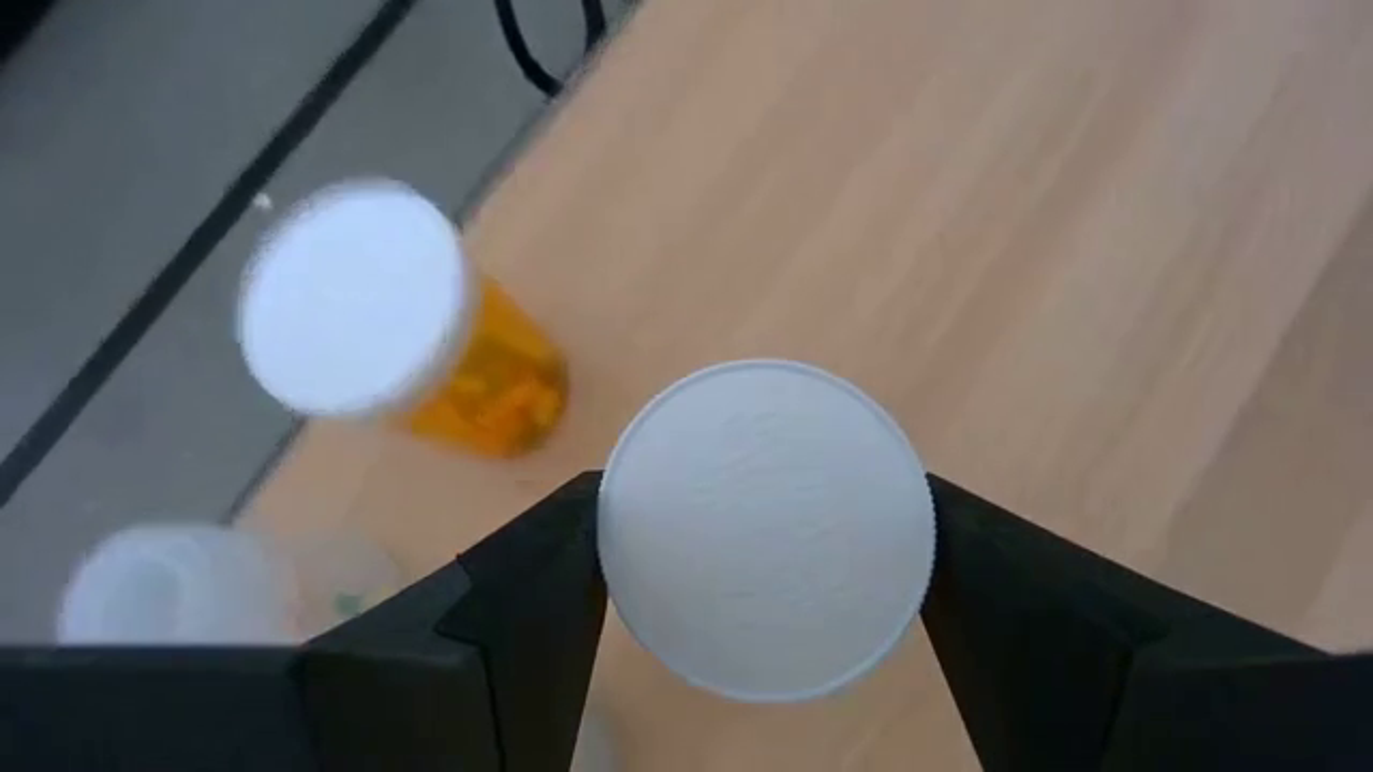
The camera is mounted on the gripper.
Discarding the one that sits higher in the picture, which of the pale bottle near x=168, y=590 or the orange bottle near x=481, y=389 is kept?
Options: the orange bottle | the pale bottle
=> the pale bottle
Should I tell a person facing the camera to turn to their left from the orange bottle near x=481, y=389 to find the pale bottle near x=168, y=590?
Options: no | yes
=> no
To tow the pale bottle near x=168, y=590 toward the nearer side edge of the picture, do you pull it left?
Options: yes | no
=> yes
